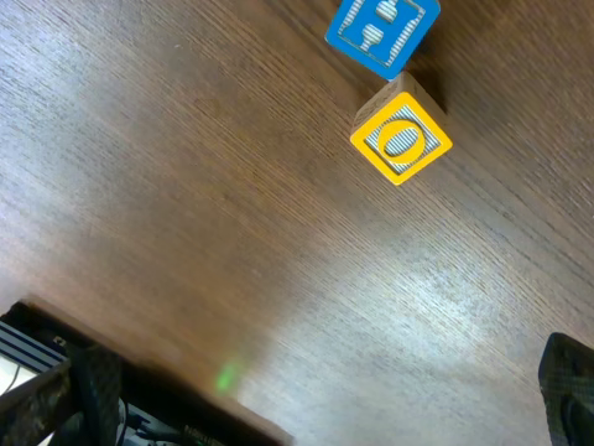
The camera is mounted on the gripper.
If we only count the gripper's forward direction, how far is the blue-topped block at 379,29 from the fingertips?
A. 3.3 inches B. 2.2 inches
A. 3.3 inches
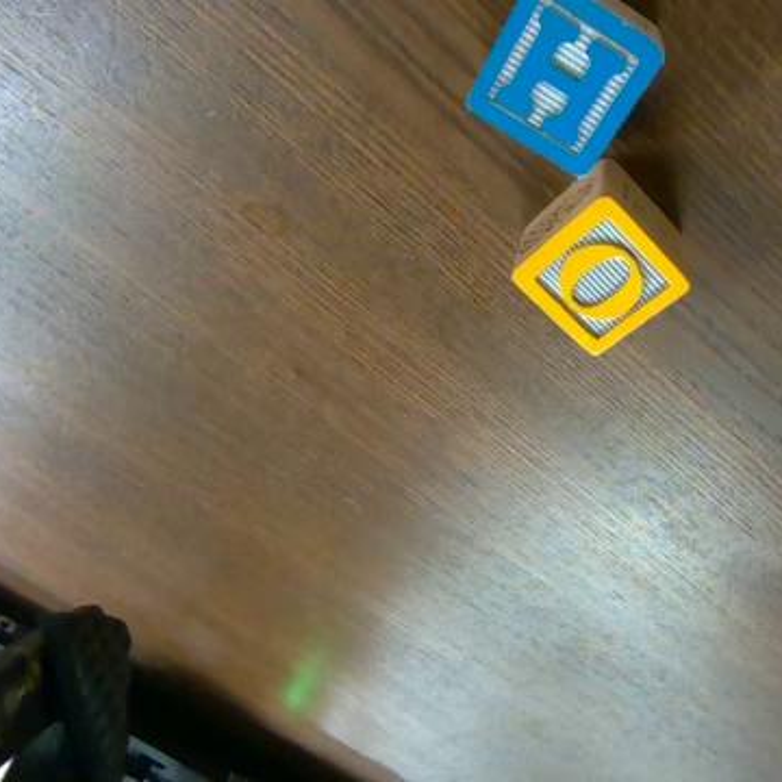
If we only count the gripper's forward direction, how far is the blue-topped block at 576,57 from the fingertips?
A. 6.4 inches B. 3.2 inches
B. 3.2 inches
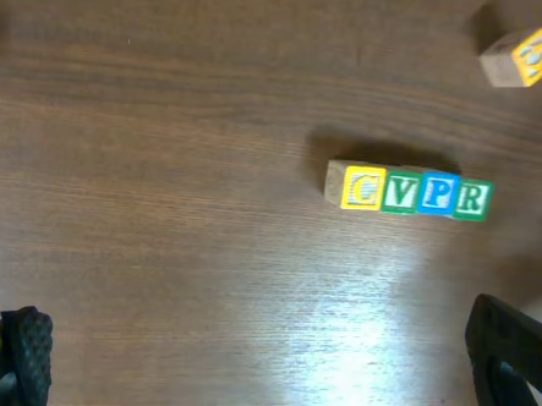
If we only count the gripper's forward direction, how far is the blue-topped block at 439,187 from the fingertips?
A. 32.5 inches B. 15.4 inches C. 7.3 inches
C. 7.3 inches
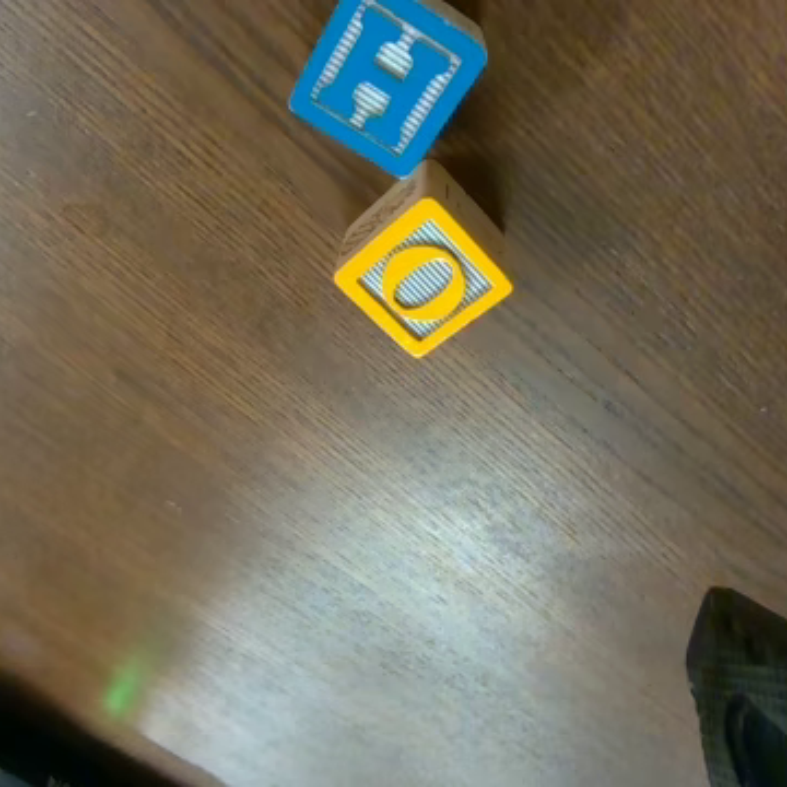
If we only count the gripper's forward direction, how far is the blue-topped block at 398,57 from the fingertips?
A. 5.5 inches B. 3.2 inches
B. 3.2 inches
